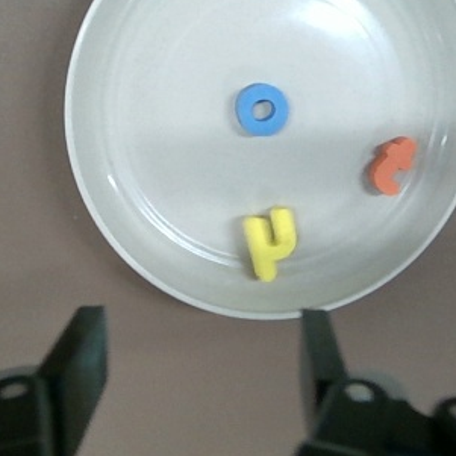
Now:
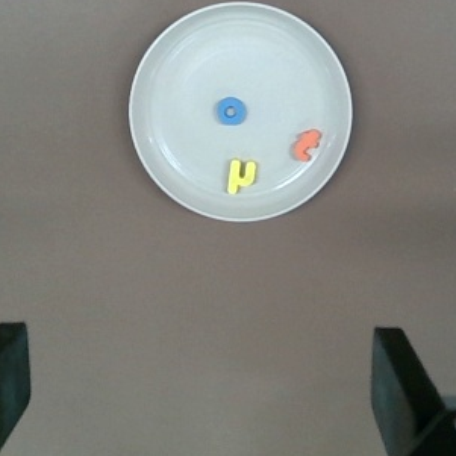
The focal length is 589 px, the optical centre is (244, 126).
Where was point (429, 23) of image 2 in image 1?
out of view
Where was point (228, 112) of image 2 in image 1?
[256, 113]
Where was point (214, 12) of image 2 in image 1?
out of view
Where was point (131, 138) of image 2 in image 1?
[64, 179]
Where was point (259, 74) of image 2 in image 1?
[310, 39]
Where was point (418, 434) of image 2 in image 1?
on the gripper
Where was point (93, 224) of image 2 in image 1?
out of view
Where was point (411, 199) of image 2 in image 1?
out of view
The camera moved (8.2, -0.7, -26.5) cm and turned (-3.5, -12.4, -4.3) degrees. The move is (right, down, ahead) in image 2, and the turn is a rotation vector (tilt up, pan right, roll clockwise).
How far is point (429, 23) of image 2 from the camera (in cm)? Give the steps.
Same point in image 1: out of view, so can't triangulate
Depth by eye ≈ 52.6 cm
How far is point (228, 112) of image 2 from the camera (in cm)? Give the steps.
Same point in image 1: (256, 113)
Lens distortion: small
With the camera's turn undone = (256, 113) rotated by (3.5, 12.4, 4.3) degrees = (389, 82)
Parallax in x = 389 - 228 = 161 px
Pixels from centre = 389 - 244 = 145 px
Depth = (focal length × move right - pixels from centre × move ahead) / parallax = (589 × 8.2 - 145 × (-26.5)) / 161 = (4829.8 - (-3842.5)) / 161 = 8672.3 / 161 = 53.9 cm
